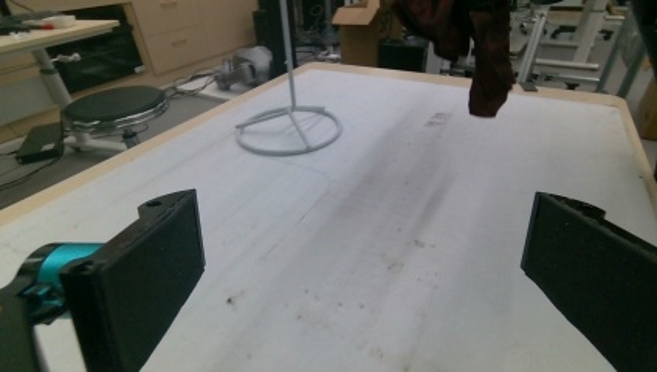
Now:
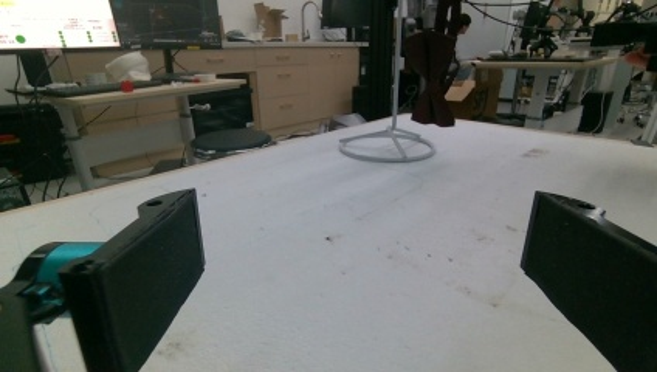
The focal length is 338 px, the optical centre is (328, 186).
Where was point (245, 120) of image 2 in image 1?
[133, 63]
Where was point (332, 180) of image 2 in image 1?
[230, 196]
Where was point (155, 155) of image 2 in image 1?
[22, 123]
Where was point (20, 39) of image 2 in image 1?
out of view
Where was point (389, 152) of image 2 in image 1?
[291, 138]
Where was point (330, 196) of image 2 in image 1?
[229, 224]
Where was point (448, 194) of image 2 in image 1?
[356, 199]
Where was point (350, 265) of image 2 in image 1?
[257, 341]
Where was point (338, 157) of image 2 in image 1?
[235, 154]
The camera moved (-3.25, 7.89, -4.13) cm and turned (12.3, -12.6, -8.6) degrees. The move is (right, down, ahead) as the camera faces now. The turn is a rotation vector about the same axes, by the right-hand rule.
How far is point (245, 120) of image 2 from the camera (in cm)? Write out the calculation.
Same point in image 1: (133, 63)
Lens distortion: small
Without the rotation = (133, 63) rotated by (-12.3, 12.6, 8.6) degrees = (242, 129)
Shift in y = 129 - 120 = 9 px, too small to triangulate
Depth ≈ 295.4 cm
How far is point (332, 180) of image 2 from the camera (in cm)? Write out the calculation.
Same point in image 1: (230, 196)
Lens distortion: small
Without the rotation = (230, 196) rotated by (-12.3, 12.6, 8.6) degrees = (300, 259)
Shift in y = 259 - 180 = 79 px
Pixels from centre = 259 - 186 = 73 px
Depth = (focal length · move down - pixels from centre · move ahead) / shift = (338 · 7.89 - 73 · (-4.13)) / 79 = (2666.82 - (-301.49)) / 79 = 2968.31 / 79 = 37.6 cm
